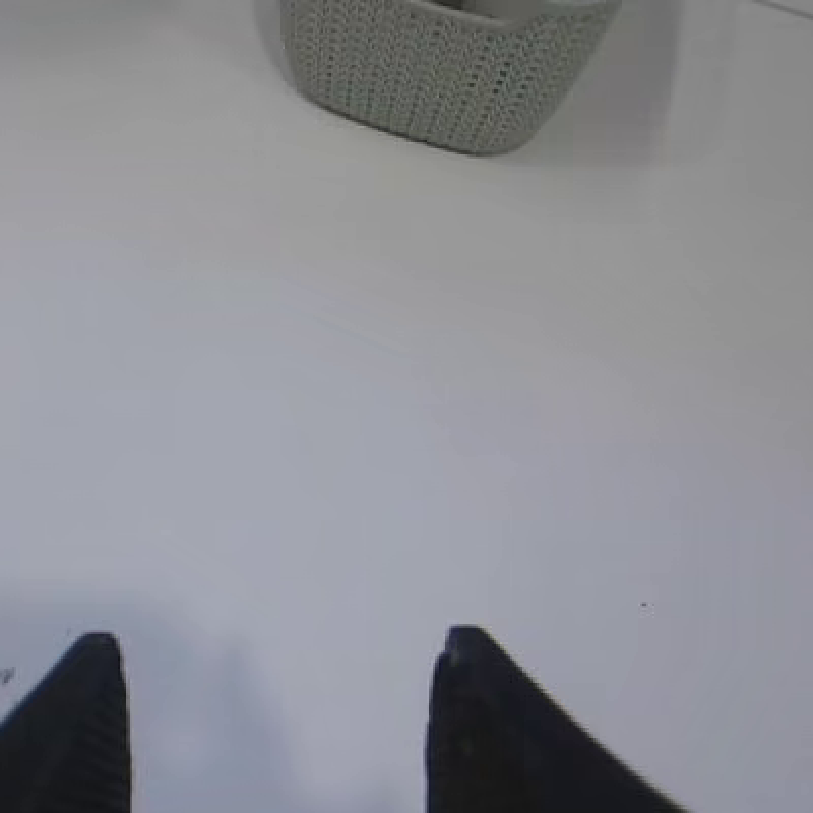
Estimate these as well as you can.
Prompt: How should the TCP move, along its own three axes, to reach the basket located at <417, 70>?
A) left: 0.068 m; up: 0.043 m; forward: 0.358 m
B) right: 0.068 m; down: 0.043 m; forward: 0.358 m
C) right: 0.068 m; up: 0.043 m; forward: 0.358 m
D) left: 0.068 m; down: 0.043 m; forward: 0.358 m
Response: C

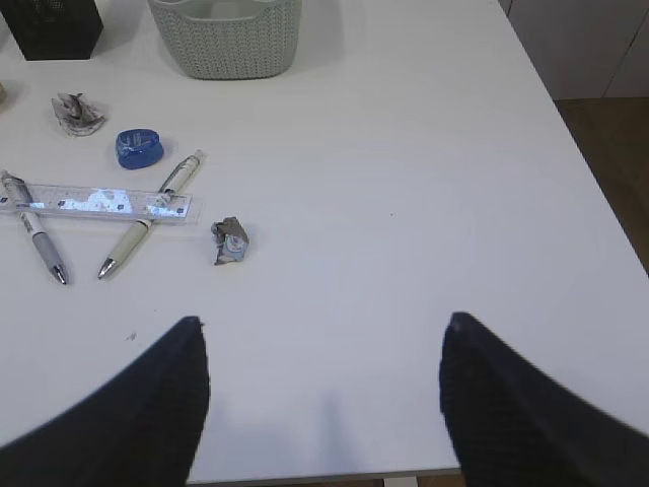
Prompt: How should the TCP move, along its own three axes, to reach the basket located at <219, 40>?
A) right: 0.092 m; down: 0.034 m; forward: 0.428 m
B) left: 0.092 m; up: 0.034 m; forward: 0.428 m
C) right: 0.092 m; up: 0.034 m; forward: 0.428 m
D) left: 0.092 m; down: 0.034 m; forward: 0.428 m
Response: B

